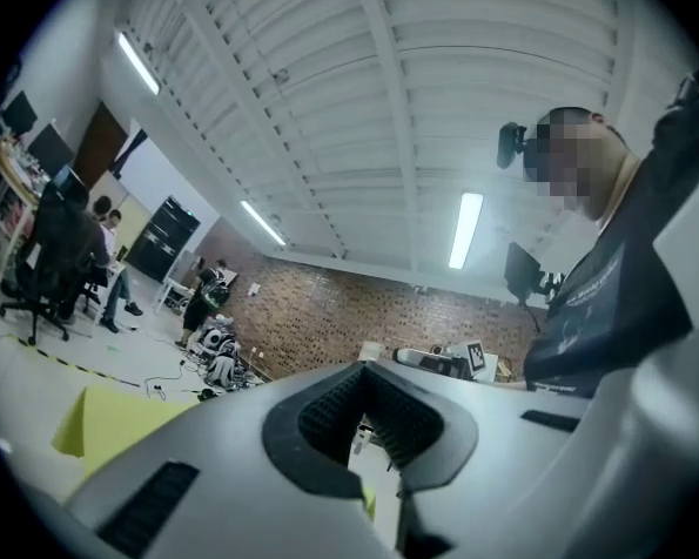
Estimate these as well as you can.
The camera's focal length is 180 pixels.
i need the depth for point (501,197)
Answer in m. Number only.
1.43
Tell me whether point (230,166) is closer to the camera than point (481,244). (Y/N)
N
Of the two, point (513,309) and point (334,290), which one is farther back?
point (334,290)
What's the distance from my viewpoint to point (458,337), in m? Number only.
2.30
